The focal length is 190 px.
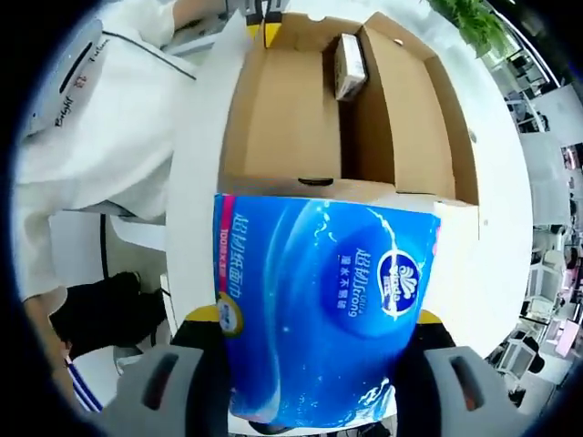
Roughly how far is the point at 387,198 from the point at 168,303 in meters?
0.313

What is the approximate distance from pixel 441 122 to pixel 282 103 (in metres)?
0.250

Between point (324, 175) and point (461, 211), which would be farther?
point (461, 211)

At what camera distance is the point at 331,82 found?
0.254 m

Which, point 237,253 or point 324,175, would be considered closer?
point 237,253

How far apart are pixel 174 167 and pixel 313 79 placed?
0.255 m

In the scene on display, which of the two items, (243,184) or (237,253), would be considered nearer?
(237,253)

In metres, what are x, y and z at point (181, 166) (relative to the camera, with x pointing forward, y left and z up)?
(0.221, 0.176, 0.079)

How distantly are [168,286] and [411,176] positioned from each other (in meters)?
0.334

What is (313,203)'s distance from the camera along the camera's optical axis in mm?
60

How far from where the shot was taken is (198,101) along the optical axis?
226 millimetres

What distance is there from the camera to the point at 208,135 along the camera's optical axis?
228mm

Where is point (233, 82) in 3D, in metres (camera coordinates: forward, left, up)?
(0.235, 0.119, 0.227)

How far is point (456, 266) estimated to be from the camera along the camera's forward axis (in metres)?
0.278

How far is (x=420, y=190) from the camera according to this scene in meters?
0.174

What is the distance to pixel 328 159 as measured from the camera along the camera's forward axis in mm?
246

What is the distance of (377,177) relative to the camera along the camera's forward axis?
193 mm
